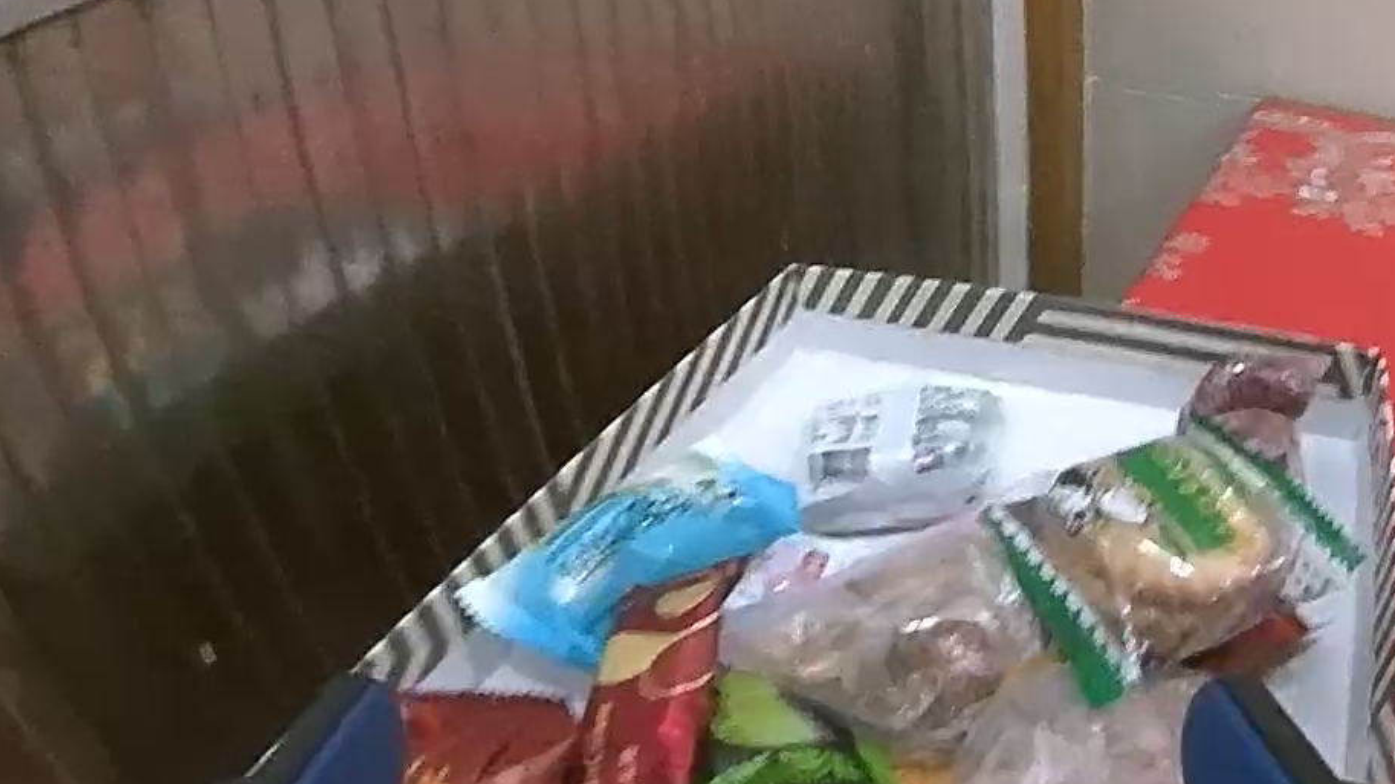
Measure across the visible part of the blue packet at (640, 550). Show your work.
True size ≈ 7.8 cm
Edges: (505, 641), (761, 471)
Apparent size = √((761 - 505)² + (641 - 471)²) = 307 px
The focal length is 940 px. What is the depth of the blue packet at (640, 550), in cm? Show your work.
Distance from the camera = focal length × true size / apparent size = 940 × 7.8 / 307 = 23.9 cm
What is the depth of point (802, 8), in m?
0.483
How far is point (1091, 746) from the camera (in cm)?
15.7
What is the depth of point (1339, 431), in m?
0.282
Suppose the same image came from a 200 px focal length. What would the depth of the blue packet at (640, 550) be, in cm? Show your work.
Distance from the camera = focal length × true size / apparent size = 200 × 7.8 / 307 = 5.1 cm
